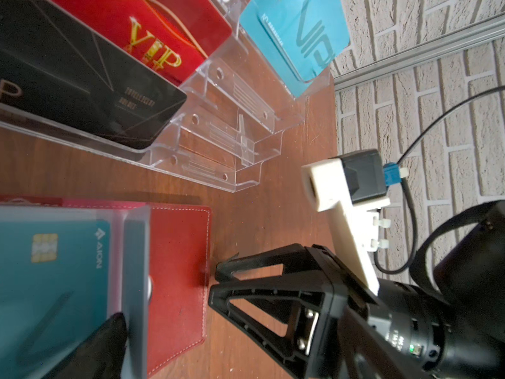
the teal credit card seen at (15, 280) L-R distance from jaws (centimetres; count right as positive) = -8.4
